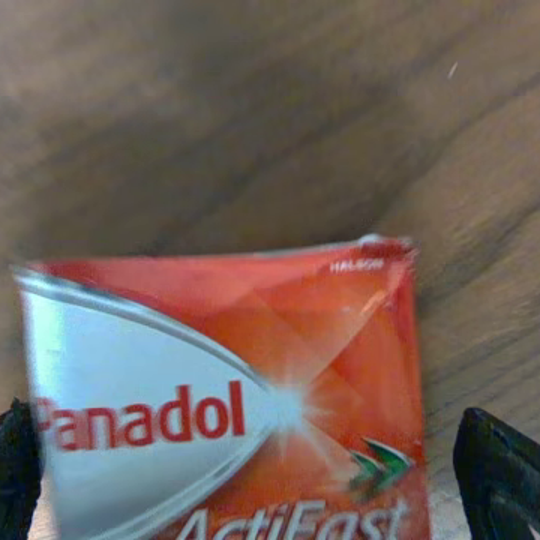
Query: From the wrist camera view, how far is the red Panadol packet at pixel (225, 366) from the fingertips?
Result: approx. 2.4 centimeters
